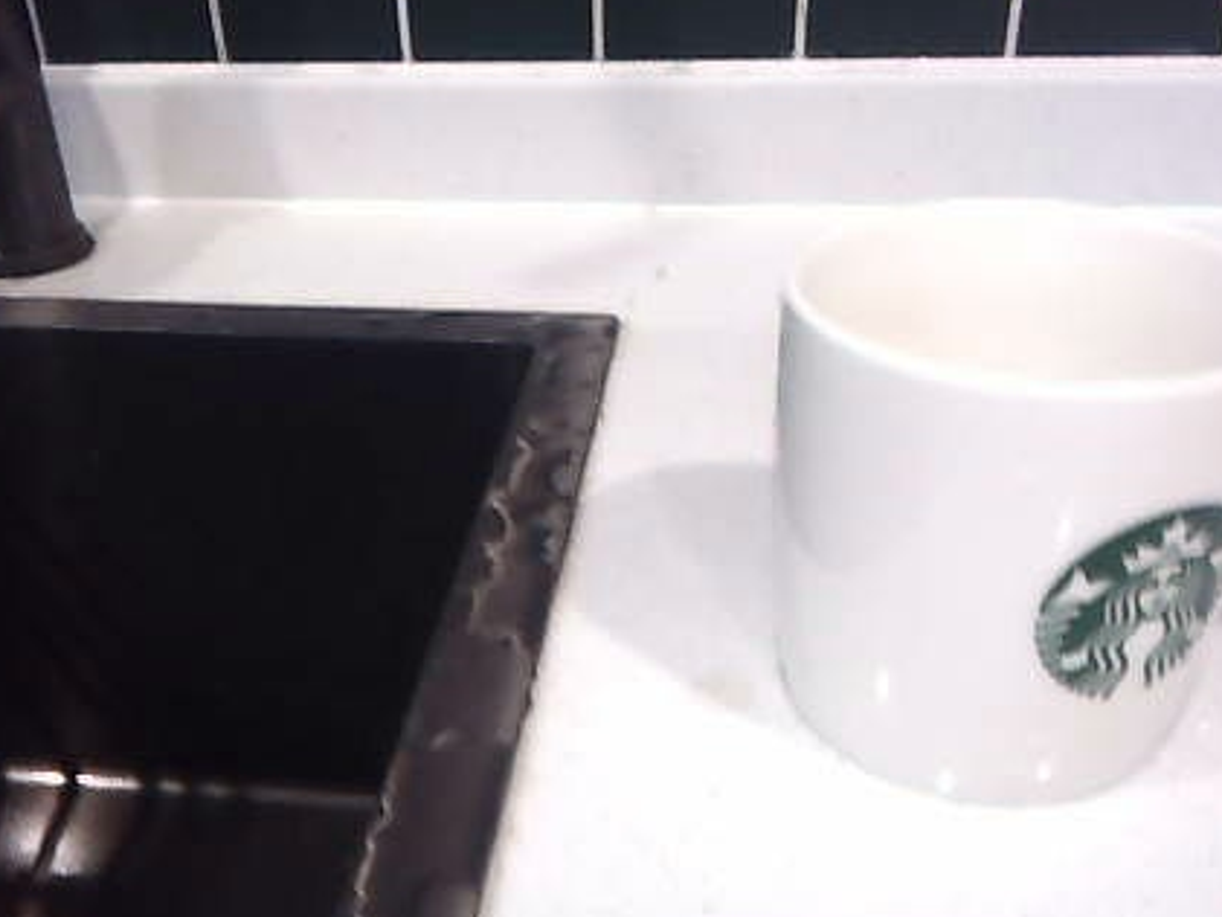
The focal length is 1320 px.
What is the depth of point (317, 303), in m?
0.47
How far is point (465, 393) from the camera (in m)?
0.43
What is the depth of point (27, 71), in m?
0.48
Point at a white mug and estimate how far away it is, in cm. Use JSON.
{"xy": [1060, 416], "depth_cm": 20.0}
